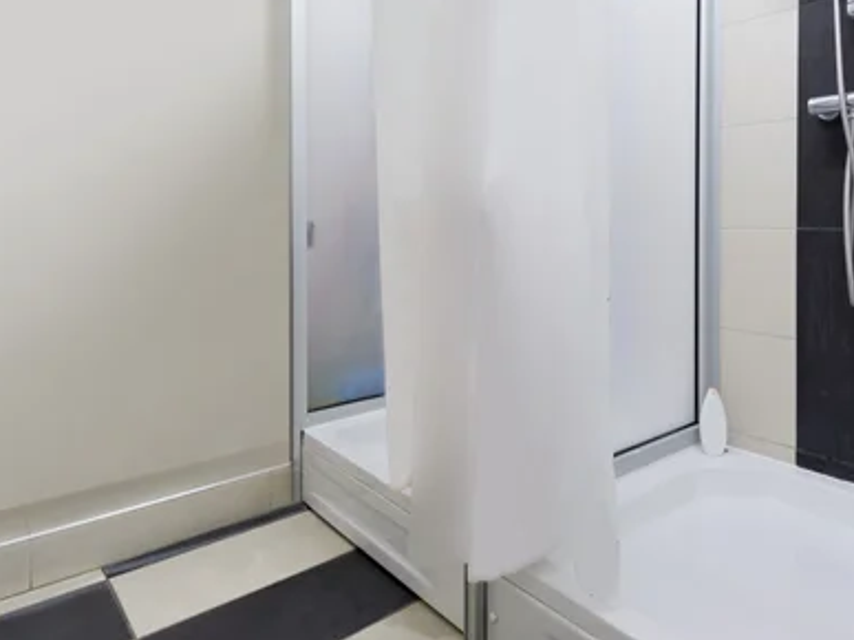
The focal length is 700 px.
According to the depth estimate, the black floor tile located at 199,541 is 6 feet from the camera.
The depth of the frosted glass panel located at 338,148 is 7 feet.
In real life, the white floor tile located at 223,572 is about 2 feet long.
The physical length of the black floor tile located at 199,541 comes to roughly 2 feet.
